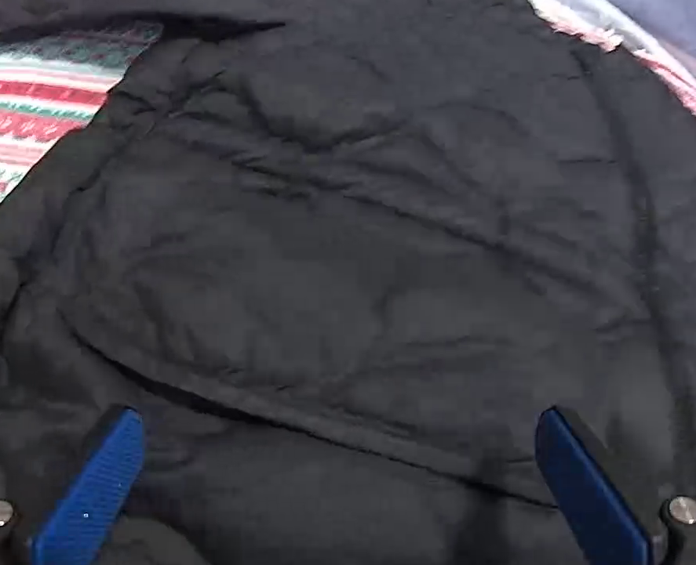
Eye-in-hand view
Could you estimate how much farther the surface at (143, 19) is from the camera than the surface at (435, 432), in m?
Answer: 0.079
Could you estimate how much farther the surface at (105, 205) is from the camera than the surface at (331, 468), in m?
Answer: 0.029
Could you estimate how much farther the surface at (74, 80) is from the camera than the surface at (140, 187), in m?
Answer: 0.061
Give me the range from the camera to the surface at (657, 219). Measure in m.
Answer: 0.263
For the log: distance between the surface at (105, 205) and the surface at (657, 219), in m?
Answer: 0.305
